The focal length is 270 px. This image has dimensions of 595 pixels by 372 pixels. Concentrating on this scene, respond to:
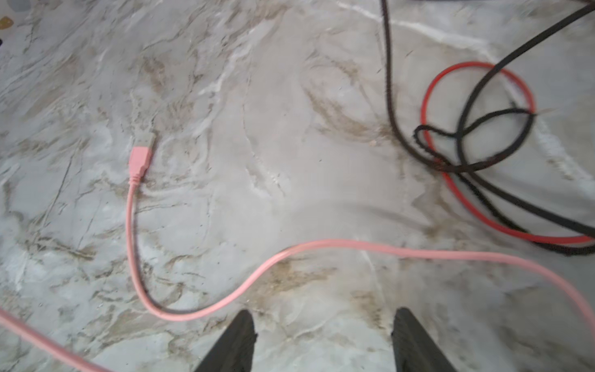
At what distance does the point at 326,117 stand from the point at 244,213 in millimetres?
98

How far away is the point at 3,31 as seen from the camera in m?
0.53

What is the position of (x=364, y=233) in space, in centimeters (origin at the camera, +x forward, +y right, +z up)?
(18.4, 4.6, -3.0)

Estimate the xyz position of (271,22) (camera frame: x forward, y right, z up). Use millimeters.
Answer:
(288, -27, 164)

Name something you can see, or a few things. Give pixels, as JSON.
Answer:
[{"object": "black cord", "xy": [391, 52]}, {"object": "red cord", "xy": [477, 66]}]

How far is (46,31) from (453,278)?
0.62m

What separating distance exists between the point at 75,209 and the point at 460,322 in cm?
33.6

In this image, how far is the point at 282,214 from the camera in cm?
20.9

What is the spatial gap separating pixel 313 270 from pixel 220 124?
153 millimetres

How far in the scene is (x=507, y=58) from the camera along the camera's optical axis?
173 mm

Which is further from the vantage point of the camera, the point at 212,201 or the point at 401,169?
the point at 212,201

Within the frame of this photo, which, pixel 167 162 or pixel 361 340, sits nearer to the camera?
pixel 361 340

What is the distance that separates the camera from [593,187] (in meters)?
0.14

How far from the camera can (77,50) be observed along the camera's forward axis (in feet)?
1.30

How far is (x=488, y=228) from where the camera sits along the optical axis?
0.519ft

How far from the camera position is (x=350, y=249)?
0.603 feet

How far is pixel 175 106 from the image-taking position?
0.29m

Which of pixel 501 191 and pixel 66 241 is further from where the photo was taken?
pixel 66 241
